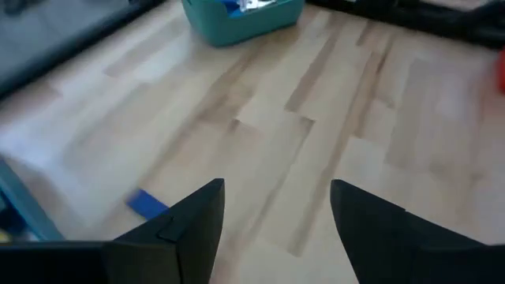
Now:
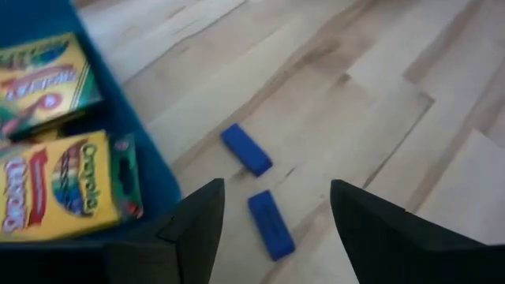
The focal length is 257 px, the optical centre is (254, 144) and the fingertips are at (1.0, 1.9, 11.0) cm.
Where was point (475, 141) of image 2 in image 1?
[352, 144]
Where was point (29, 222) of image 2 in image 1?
out of view
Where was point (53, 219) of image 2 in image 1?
out of view
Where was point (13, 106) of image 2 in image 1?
out of view
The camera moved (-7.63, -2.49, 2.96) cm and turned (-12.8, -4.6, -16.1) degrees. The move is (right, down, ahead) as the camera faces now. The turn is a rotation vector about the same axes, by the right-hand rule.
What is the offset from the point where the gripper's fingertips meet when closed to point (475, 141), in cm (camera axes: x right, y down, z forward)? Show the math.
In image 1: (352, 144)
Lens distortion: small
Without the rotation = (352, 144) rotated by (12.8, 4.6, 16.1) degrees = (382, 117)
Parallax in x = 382 − 475 = -93 px
Pixels from centre = 382 − 254 = 128 px
Depth = (focal length × move right − pixels from centre × move ahead) ÷ parallax = (257 × (-7.63) − 128 × 2.96) ÷ (-93) = (-1960.91 − 378.88) ÷ (-93) = -2339.79 ÷ (-93) = 25.2 cm
Right of the camera ≈ 22.0 cm
Down from the camera ≈ -0.3 cm
Offset = (right, down, depth) − fingertips = (22.0, -0.3, 25.2) − (1.0, 1.9, 11.0) = (21.0, -2.2, 14.2) cm
Between the fingers? no
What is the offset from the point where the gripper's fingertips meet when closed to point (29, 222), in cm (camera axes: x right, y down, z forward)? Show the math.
In image 1: out of view, so can't triangulate
Depth ≈ 16.5 cm
Right of the camera ≈ -14.7 cm
Down from the camera ≈ 5.1 cm
Offset = (right, down, depth) − fingertips = (-14.7, 5.1, 16.5) − (1.0, 1.9, 11.0) = (-15.7, 3.2, 5.5) cm
Between the fingers? no
